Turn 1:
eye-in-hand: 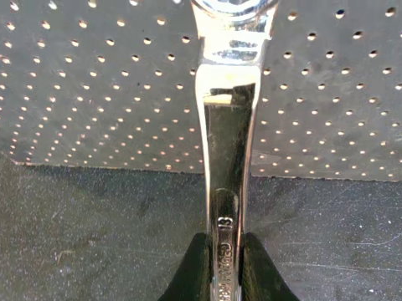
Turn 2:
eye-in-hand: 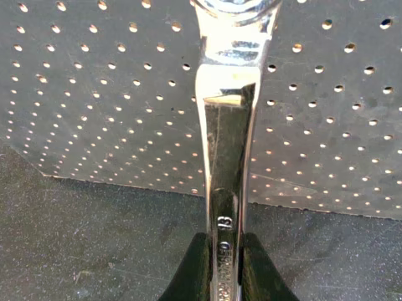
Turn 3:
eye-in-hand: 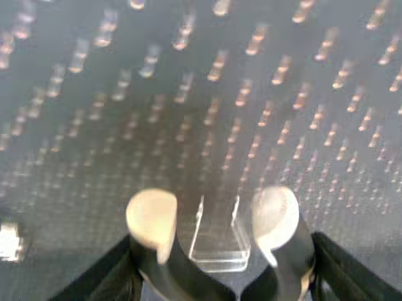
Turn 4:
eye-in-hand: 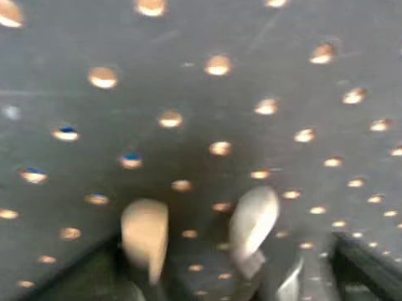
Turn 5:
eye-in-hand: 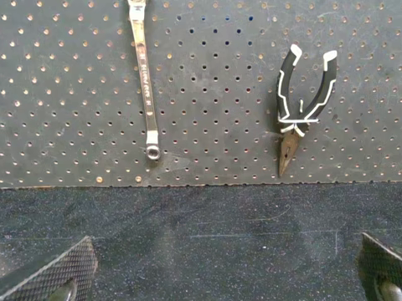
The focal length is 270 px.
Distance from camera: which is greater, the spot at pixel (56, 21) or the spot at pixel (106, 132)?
the spot at pixel (106, 132)
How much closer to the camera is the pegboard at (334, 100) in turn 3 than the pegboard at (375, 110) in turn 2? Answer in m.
0.032 m
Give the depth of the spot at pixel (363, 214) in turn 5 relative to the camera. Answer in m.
0.313 m
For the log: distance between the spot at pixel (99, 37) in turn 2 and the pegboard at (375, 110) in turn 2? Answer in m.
0.175 m
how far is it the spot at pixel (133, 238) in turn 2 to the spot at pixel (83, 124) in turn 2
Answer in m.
0.131 m
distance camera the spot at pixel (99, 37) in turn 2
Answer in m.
0.170 m
